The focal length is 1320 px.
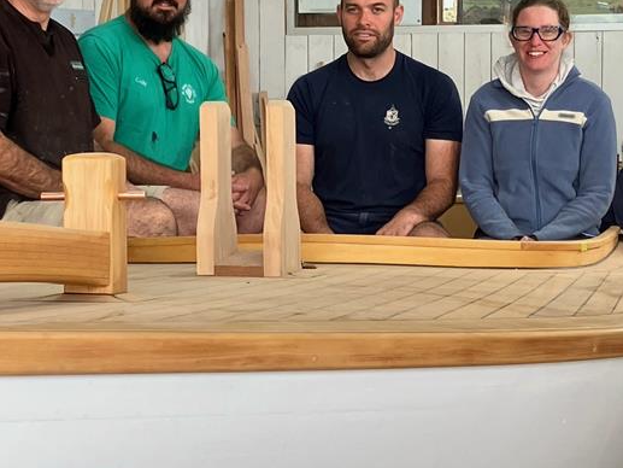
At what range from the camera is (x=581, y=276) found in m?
2.69

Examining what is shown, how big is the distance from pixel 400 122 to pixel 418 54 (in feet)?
8.49

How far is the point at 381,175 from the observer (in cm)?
375

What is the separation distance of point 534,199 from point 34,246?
1.66m

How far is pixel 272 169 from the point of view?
95.8 inches

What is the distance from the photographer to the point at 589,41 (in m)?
6.08

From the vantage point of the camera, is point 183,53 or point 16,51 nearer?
point 16,51

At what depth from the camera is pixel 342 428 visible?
72.9 inches

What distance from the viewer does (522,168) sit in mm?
3292

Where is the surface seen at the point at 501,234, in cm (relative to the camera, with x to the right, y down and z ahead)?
(47, 0, 327)

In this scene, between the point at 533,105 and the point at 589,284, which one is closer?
the point at 589,284

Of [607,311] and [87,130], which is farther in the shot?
[87,130]

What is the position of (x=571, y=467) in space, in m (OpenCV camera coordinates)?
(0.41, 0.37, 2.08)

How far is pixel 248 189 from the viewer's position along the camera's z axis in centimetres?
342

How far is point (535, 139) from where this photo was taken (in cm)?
328

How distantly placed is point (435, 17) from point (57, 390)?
4.74m

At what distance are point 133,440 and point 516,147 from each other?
177 cm

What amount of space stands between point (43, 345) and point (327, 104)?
7.11 ft

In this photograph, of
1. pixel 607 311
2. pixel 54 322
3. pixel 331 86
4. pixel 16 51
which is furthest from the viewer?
pixel 331 86

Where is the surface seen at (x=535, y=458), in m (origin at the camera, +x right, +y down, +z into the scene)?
(0.34, 0.34, 2.02)

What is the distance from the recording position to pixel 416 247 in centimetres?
279

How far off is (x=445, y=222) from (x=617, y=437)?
2254 mm

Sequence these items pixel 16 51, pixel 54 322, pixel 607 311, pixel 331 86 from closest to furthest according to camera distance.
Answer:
pixel 54 322, pixel 607 311, pixel 16 51, pixel 331 86
